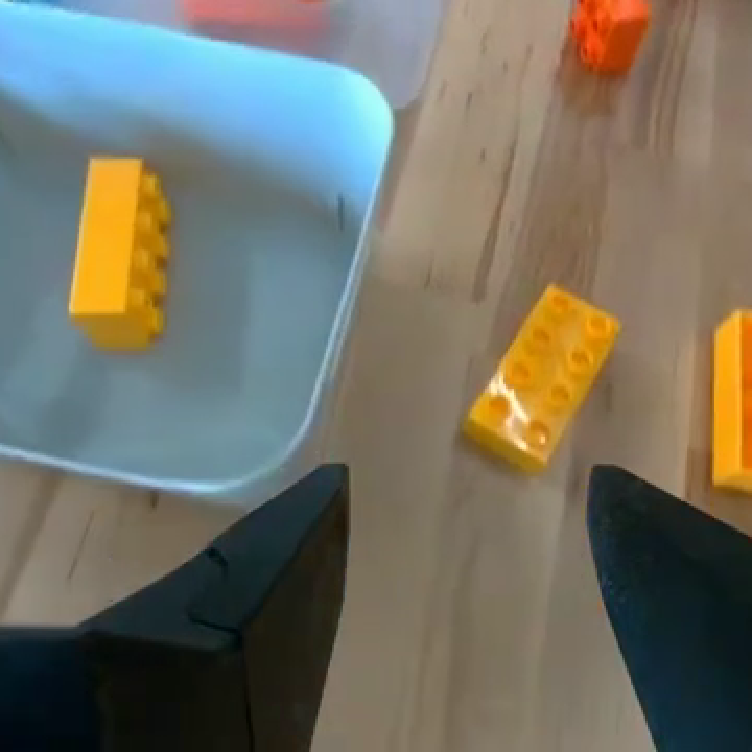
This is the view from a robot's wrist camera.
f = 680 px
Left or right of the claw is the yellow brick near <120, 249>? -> For the yellow brick near <120, 249>, it's left.
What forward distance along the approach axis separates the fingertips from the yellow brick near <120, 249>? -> Approximately 14.3 centimetres.
